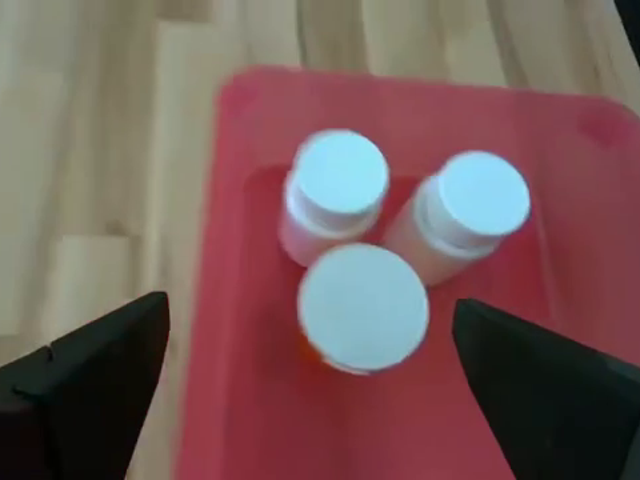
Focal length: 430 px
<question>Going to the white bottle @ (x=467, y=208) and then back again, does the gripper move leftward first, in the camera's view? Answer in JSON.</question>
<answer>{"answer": "no"}</answer>
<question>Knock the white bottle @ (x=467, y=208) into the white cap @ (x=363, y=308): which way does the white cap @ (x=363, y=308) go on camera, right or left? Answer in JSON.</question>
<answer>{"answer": "left"}</answer>
